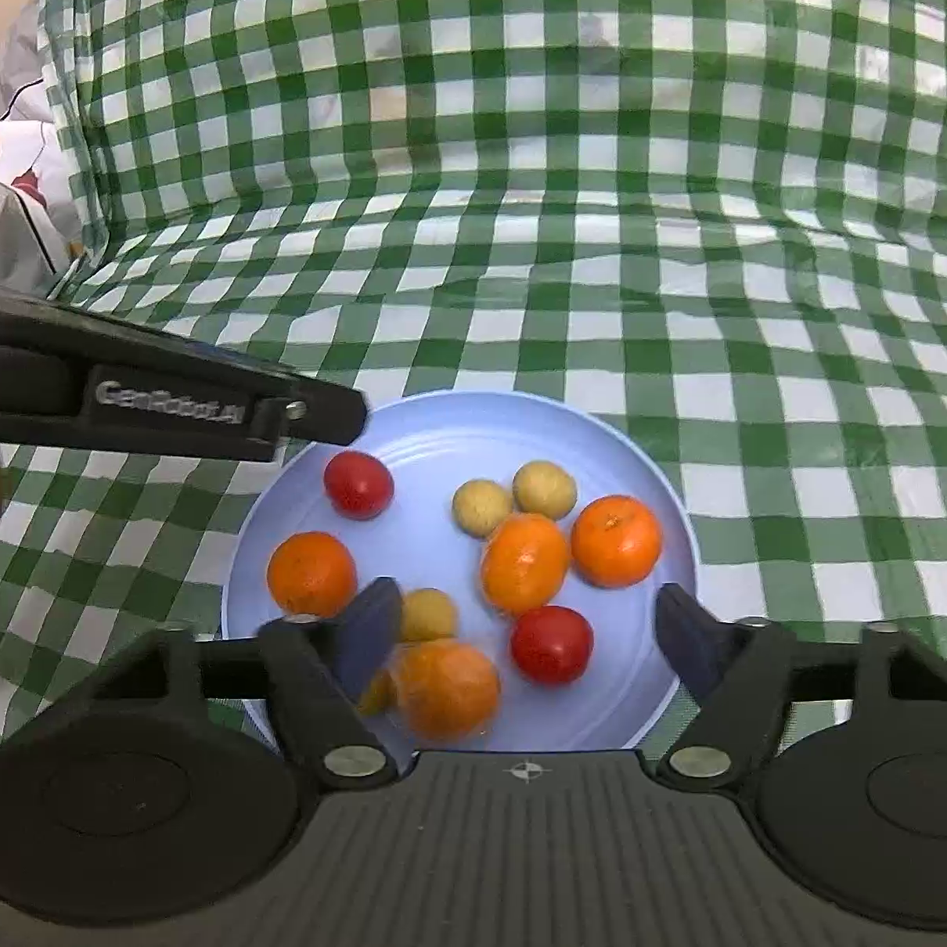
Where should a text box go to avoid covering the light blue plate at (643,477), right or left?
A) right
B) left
B
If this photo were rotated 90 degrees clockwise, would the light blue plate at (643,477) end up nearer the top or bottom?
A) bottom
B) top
A
